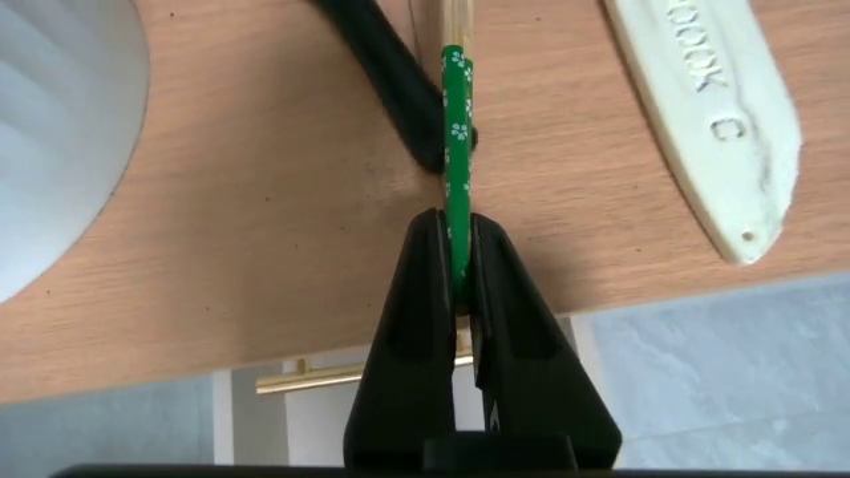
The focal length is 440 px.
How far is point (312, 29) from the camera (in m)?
0.17
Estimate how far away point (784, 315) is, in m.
0.86
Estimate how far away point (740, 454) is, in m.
0.81
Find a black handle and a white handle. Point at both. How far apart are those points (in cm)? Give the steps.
Black handle: pixel (385, 92), depth ≈ 15.5 cm
White handle: pixel (703, 120), depth ≈ 14.4 cm
Gap in the image plane ≈ 10.7 cm
Depth gap = 15.5 - 14.4 = 1.1 cm
Straight-line distance = √(gap in the image plane² + depth gap²) = √(10.7² + 1.1²) = 10.8 cm
